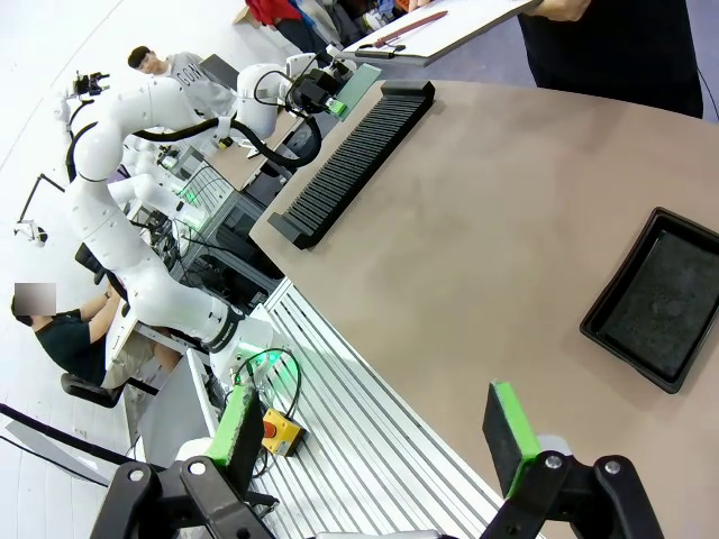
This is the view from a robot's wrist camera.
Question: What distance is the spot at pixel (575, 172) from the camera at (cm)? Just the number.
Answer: 53.4

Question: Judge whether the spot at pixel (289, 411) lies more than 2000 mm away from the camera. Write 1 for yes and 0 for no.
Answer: 0

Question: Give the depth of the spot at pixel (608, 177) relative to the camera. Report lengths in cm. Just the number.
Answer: 49.2

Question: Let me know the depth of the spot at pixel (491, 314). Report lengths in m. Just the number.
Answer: 0.519

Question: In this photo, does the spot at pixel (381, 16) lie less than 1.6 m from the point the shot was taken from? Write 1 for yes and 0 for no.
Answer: 0

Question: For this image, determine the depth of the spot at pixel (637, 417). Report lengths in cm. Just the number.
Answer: 33.4

